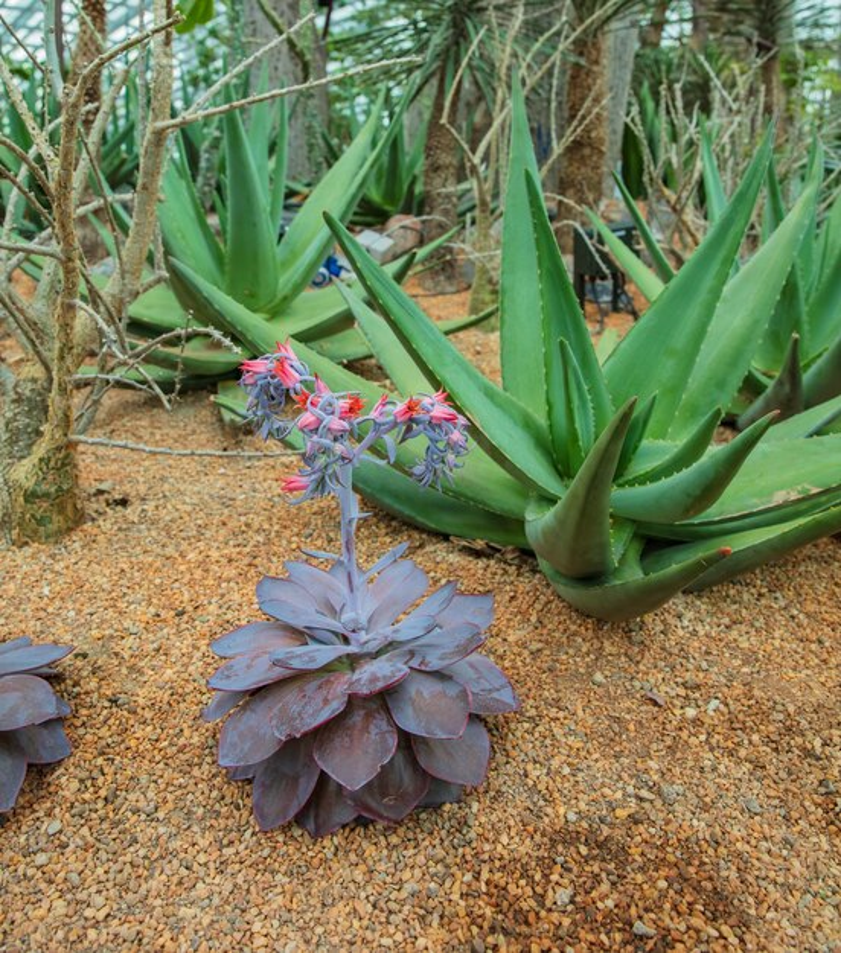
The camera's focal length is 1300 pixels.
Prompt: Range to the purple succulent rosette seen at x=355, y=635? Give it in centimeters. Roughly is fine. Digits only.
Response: 136

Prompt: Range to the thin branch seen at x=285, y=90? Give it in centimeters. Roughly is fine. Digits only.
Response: 143

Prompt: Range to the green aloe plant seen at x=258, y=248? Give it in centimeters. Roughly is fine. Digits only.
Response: 226

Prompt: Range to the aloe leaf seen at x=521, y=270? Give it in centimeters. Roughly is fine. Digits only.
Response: 173

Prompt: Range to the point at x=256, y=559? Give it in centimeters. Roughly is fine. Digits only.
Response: 171

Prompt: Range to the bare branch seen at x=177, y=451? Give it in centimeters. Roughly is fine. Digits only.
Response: 165

